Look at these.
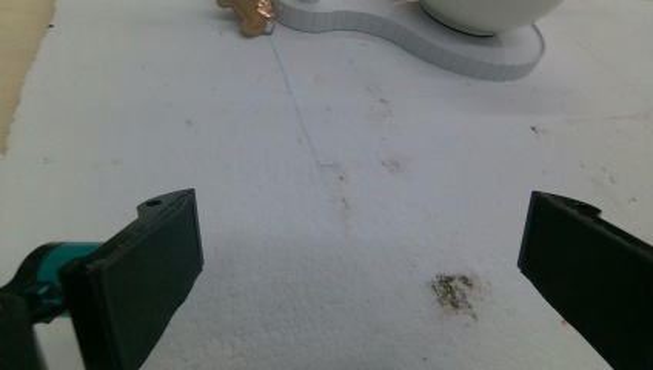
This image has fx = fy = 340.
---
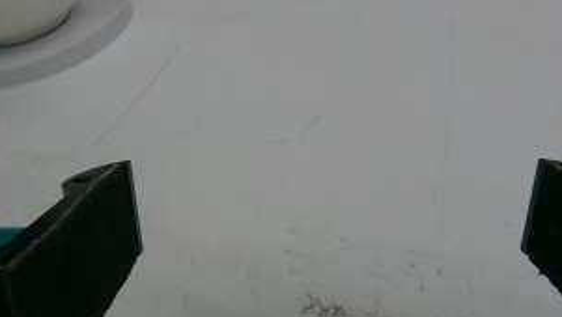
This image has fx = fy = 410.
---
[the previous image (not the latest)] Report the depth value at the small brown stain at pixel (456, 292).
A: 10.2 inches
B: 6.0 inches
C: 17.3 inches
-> B
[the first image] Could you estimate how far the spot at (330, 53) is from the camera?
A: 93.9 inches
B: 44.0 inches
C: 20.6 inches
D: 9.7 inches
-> D
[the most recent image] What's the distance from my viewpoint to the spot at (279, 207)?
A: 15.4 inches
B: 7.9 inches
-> B
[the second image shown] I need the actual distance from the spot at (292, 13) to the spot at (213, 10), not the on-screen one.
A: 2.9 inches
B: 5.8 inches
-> A
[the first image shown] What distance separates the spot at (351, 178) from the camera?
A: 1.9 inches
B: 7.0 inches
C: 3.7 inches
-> B
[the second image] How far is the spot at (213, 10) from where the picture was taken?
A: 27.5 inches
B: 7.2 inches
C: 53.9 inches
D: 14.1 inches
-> D
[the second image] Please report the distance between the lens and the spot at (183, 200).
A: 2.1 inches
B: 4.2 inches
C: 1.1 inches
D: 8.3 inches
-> D
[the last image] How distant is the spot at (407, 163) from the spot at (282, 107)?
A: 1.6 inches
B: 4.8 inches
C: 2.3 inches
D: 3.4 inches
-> D
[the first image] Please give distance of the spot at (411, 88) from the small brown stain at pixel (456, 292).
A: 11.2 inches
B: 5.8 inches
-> B
